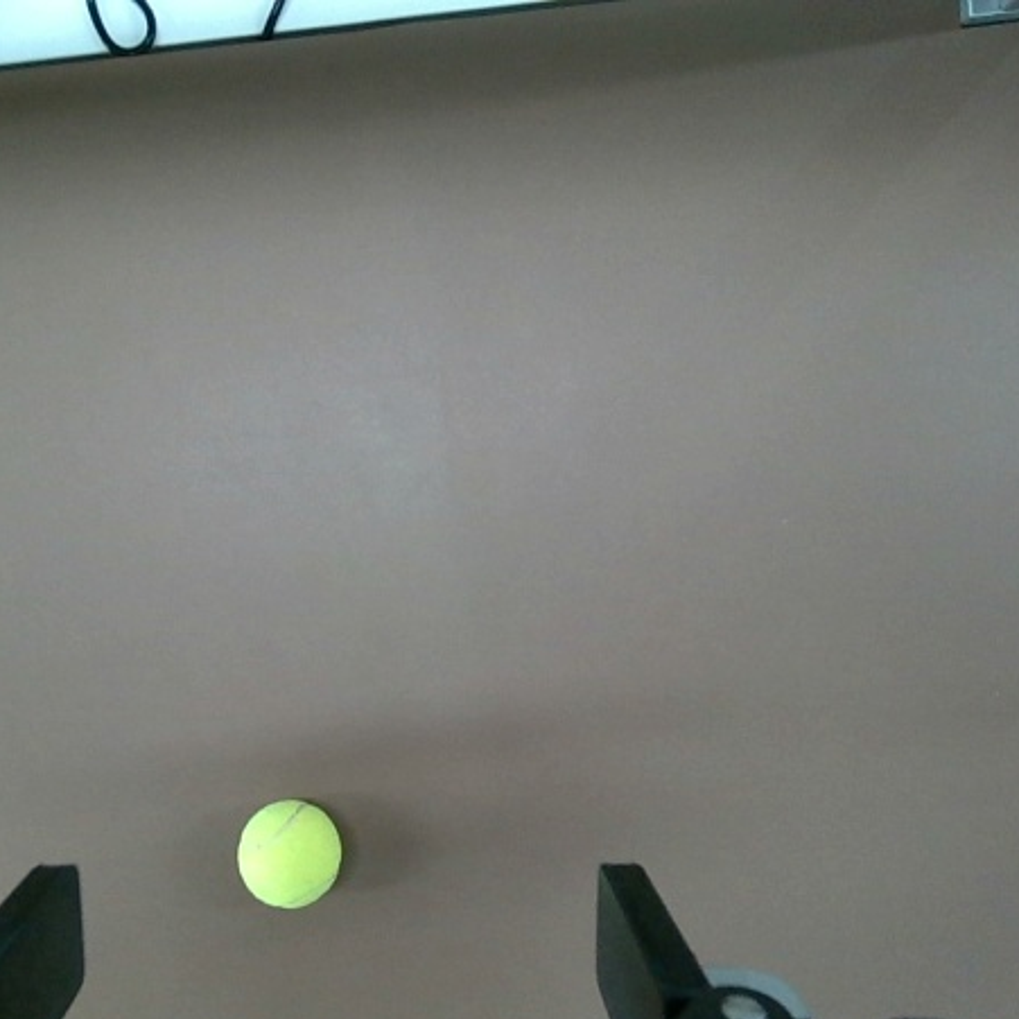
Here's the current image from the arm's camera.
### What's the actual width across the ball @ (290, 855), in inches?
2.6 inches.

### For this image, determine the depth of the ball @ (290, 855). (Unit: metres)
0.549 metres.

